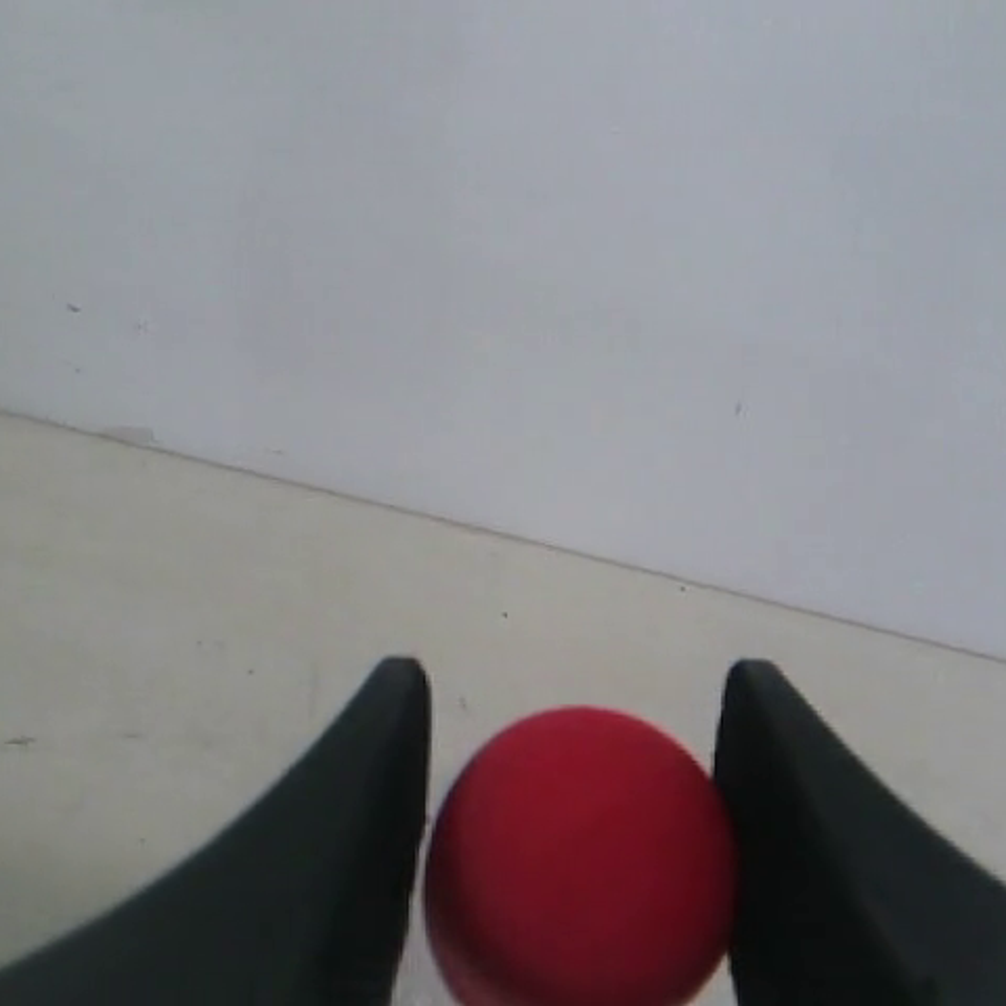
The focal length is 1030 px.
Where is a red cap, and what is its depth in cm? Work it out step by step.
Position in the image: (581, 849)
Edge pixels: (428, 856), (734, 856)
Apparent size = 734 − 428 = 306 px
True size ≈ 3.0 cm
Distance from the camera = focal length × true size ÷ apparent size = 1030 × 3.0 ÷ 306 = 10.1 cm
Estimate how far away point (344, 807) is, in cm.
8.4
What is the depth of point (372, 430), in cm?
37.1
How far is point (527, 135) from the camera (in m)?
0.281
